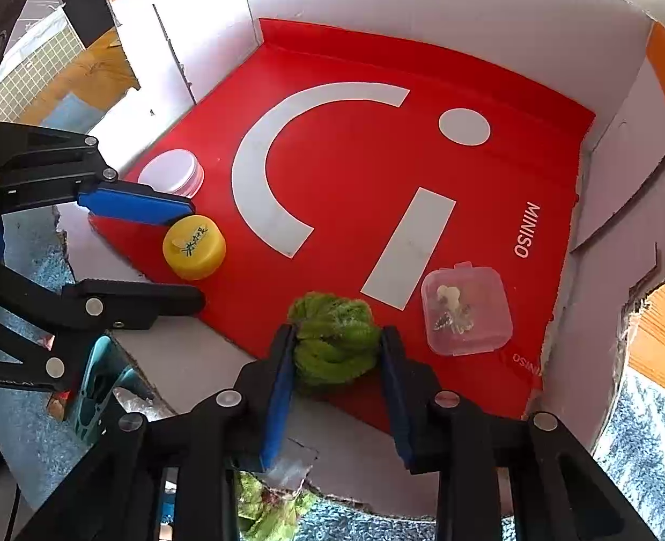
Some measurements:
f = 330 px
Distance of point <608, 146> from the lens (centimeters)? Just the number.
13.3

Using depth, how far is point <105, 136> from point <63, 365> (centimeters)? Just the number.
16.2

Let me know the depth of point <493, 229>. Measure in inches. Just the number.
5.9

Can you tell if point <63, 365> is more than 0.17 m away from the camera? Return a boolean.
False

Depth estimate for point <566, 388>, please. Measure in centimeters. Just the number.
9.9

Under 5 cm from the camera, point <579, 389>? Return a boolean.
False

